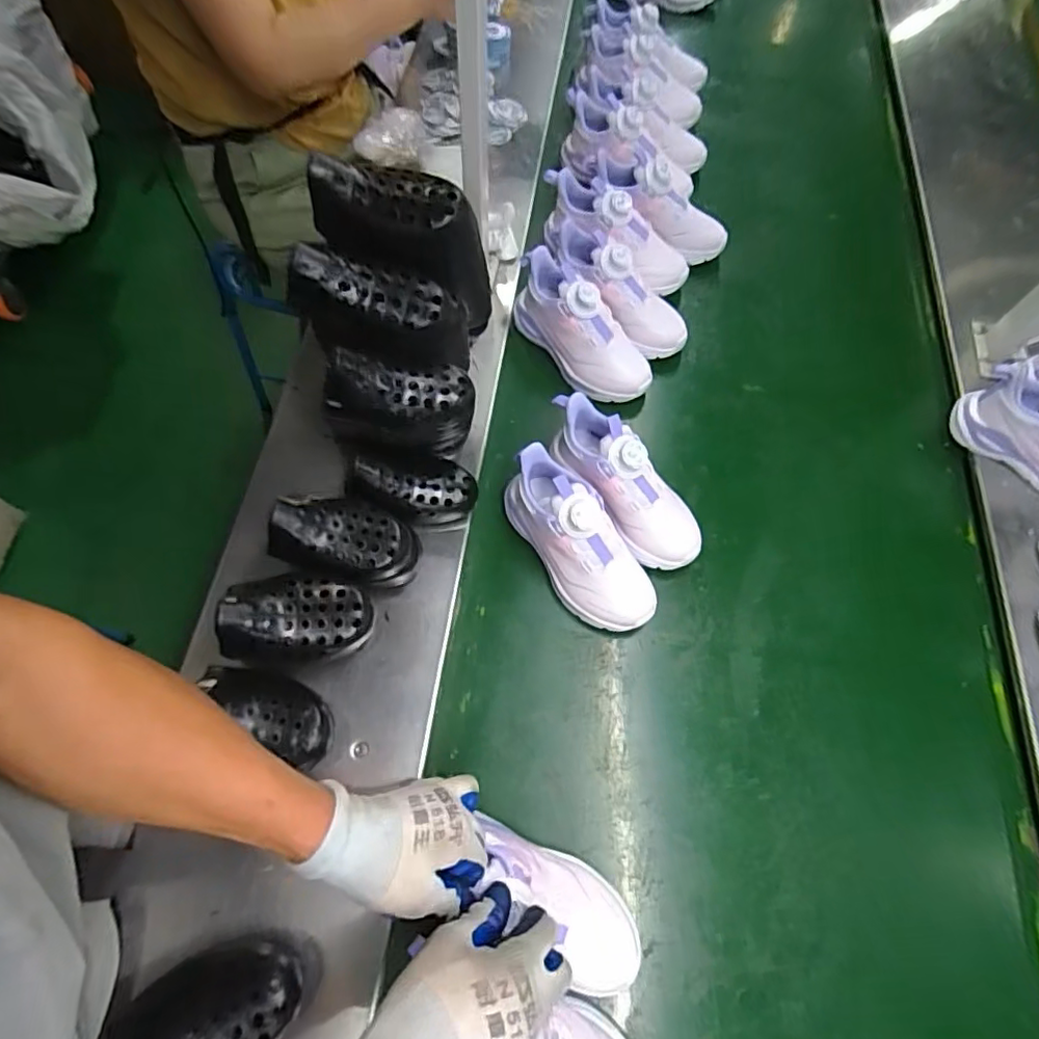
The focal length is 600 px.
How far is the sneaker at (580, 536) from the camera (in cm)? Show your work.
Opposite edges: (522, 448), (638, 629)
Physical span across the line of sight ≈ 21.8 cm
Span in pixels = √((638 − 522)² + (629 − 448)²) = 215 px
Distance from the camera = focal length × physical span ÷ span in pixels = 600 × 21.8 ÷ 215 = 60.8 cm
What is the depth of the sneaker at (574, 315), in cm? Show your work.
Opposite edges: (523, 261), (647, 390)
Physical span across the line of sight ≈ 22.0 cm
Span in pixels = √((647 − 523)² + (390 − 261)²) = 179 px
Distance from the camera = focal length × physical span ÷ span in pixels = 600 × 22.0 ÷ 179 = 73.7 cm
